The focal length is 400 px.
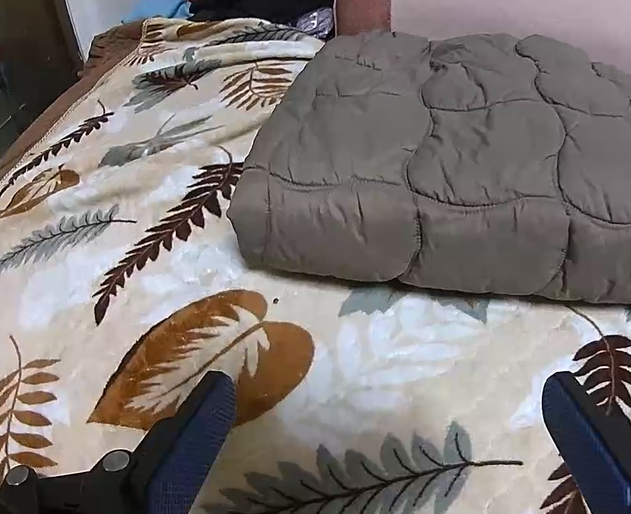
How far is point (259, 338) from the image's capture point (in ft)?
0.930

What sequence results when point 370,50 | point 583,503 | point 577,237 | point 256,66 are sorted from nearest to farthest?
1. point 583,503
2. point 577,237
3. point 370,50
4. point 256,66

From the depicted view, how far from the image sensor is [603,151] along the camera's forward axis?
21.4cm

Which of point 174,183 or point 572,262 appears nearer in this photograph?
point 572,262

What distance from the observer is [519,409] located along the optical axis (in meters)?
0.218

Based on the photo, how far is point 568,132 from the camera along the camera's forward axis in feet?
0.741

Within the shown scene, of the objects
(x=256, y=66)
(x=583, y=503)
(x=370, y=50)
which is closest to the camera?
(x=583, y=503)

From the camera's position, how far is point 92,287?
0.328m

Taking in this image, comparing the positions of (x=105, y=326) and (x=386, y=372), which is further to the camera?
(x=105, y=326)

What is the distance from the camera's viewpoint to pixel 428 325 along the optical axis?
0.275 metres

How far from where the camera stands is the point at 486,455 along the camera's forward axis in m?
0.203

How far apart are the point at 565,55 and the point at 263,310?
0.369 m

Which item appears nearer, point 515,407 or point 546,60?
point 515,407

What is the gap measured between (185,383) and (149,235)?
164 millimetres

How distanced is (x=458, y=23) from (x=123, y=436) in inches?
25.91

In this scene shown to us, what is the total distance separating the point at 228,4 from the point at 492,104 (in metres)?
0.642

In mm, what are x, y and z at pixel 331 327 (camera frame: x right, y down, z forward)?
(11, 50, 284)

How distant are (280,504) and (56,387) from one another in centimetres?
19.8

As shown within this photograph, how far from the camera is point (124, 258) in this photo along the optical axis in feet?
1.143

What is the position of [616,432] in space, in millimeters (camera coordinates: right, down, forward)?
(67, 41, 66)

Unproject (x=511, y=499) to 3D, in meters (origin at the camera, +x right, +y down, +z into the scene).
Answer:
(0.106, 0.141, 0.180)

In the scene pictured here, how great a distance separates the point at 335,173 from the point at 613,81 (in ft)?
0.905

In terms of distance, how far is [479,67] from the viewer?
0.297 m
